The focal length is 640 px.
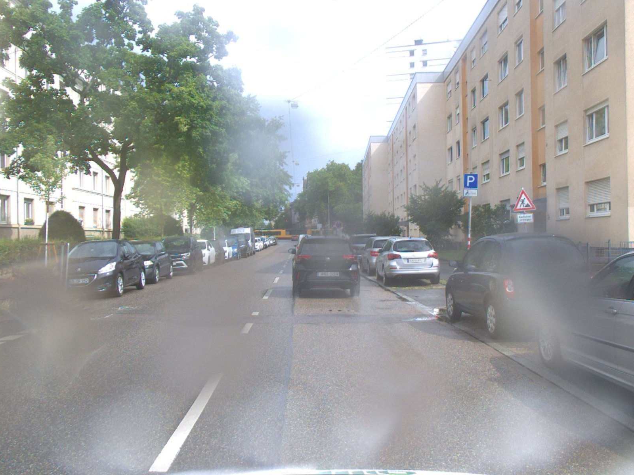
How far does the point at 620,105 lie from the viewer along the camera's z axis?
73.2ft

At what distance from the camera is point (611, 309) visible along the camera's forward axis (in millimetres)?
5936

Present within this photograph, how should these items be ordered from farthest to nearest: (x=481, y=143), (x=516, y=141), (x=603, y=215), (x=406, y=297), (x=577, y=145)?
(x=481, y=143)
(x=516, y=141)
(x=577, y=145)
(x=603, y=215)
(x=406, y=297)

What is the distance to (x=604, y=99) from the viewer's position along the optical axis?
23.7 meters

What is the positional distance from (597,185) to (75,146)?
971 inches

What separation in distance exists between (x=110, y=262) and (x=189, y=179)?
29.7 m

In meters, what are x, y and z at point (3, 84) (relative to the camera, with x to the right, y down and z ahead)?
(-16.60, -7.73, 34.27)

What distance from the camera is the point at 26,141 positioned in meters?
29.7

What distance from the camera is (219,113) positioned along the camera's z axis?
30021 millimetres

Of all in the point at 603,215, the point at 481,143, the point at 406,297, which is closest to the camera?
the point at 406,297

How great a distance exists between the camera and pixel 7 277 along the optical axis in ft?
76.2

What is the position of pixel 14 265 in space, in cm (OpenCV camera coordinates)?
(-1114, 99, 2383)

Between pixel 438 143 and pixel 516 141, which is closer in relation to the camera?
pixel 516 141

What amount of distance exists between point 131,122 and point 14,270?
8.04 m

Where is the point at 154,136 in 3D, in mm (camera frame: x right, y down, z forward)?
(-7061, -4169, 27944)

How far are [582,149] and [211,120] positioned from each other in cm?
1576

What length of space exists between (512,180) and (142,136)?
67.9 ft

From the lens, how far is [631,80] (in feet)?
71.5

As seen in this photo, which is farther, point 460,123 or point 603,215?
point 460,123

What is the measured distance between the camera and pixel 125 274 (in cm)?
1651

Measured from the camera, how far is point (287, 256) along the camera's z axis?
15.8m

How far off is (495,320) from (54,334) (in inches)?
265

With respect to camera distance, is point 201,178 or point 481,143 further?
point 481,143
